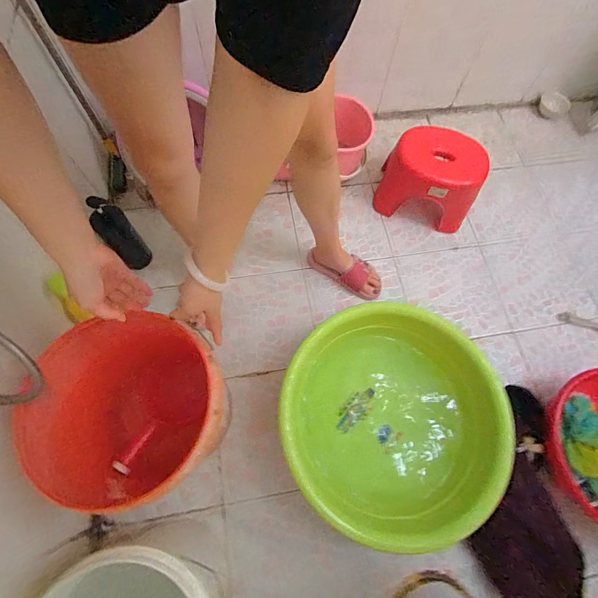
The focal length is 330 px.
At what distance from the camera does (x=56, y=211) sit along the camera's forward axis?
366 millimetres

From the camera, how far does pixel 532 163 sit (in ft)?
4.077

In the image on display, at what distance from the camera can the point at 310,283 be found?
1.010 metres

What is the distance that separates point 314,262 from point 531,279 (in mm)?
683

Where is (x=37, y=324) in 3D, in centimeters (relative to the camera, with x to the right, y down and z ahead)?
(-50.7, 5.0, 64.0)

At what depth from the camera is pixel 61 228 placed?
1.251ft

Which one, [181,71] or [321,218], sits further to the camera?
[321,218]

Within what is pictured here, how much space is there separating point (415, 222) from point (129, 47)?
0.888 metres

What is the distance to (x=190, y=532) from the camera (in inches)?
29.26

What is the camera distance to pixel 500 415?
704 millimetres

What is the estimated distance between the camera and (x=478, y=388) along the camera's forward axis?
74.6cm

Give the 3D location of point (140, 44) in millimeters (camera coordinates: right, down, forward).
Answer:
(-231, -372, 482)

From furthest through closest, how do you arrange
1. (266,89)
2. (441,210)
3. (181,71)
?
1. (441,210)
2. (181,71)
3. (266,89)

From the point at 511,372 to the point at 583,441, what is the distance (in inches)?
8.14

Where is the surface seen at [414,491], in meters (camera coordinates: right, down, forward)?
(0.251, 0.421, 0.720)

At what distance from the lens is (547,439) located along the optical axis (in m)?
0.778

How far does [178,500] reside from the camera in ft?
2.543

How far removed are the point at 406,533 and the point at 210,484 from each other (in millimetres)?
455

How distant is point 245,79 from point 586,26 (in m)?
1.429

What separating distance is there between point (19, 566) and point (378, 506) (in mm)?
652

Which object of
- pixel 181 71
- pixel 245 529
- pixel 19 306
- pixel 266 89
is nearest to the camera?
pixel 266 89

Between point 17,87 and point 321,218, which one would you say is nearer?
point 17,87

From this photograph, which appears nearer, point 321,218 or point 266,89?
point 266,89
